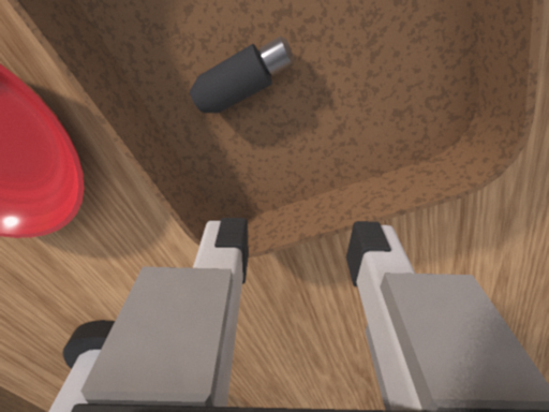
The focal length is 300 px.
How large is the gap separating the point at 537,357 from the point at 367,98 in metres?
0.336

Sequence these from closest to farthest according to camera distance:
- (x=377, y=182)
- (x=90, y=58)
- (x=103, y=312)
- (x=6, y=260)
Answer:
(x=90, y=58)
(x=377, y=182)
(x=6, y=260)
(x=103, y=312)

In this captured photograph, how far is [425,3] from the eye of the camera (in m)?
0.132

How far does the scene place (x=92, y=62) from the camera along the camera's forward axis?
131 millimetres

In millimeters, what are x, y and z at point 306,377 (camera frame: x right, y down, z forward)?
(35, 190, 337)

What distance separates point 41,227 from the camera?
0.186 metres

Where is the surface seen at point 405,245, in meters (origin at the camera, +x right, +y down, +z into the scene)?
(0.095, 0.028, 0.219)

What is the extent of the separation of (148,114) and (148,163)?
0.104ft

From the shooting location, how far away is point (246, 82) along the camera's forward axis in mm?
134

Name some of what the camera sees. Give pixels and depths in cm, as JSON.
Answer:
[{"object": "plug", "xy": [240, 75], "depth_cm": 13.3}, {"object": "tray", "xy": [323, 121], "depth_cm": 16.4}]

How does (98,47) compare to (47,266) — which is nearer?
(98,47)

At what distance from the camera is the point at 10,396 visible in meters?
1.840

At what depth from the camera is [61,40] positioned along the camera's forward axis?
0.118 m

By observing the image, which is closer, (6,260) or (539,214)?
(539,214)

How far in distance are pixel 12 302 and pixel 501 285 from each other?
1.358 ft

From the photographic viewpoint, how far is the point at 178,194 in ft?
0.537

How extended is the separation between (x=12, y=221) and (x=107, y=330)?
13.2 centimetres

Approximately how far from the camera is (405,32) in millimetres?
139
